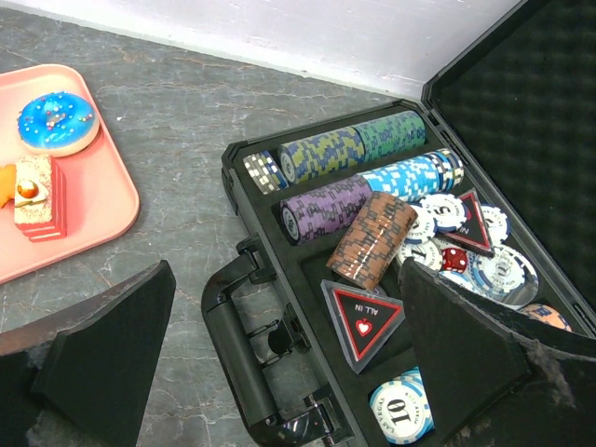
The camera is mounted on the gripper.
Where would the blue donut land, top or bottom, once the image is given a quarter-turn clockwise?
top
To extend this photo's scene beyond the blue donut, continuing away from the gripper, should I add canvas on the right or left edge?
left
